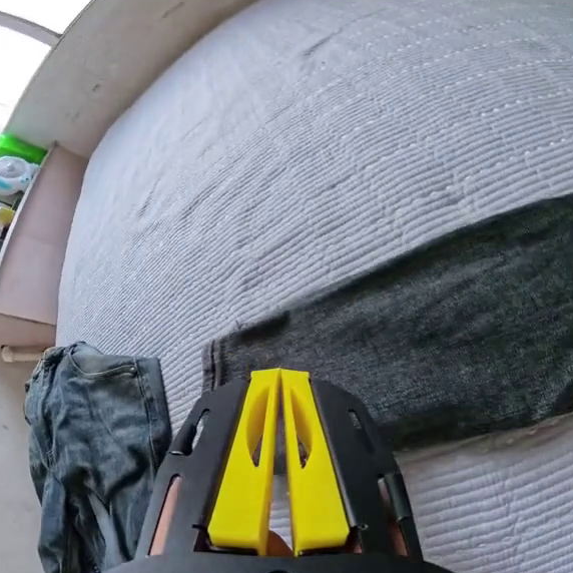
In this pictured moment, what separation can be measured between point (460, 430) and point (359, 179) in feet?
0.896

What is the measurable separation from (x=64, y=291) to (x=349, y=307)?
1.037m

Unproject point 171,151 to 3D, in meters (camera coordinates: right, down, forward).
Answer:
(-0.284, -0.359, 0.672)

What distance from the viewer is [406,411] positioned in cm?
18.9

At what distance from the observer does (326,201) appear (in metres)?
0.327

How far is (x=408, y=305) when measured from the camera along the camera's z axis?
0.219 m

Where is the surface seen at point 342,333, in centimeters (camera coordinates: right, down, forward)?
(4.9, 3.9, 24.3)

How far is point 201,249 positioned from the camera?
16.74 inches

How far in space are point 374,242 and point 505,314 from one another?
13.8cm

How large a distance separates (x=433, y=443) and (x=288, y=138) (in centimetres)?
43.1

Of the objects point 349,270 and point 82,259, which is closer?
point 349,270

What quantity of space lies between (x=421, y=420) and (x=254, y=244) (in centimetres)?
27.5

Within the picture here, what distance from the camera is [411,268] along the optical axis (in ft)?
0.758

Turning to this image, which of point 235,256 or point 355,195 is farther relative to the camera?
point 235,256

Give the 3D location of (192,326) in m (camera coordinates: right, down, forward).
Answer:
(-0.129, 0.050, 0.375)

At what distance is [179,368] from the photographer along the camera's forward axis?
0.364 meters

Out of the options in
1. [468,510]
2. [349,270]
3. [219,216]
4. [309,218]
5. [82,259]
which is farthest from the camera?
[82,259]

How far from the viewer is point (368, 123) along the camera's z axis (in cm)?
34.2

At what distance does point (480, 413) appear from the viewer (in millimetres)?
161

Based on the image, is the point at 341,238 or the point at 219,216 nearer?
the point at 341,238

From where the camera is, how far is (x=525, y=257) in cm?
17.7

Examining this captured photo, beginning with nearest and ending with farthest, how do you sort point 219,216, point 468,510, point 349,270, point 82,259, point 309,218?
1. point 468,510
2. point 349,270
3. point 309,218
4. point 219,216
5. point 82,259

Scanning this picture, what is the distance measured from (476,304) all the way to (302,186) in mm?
249
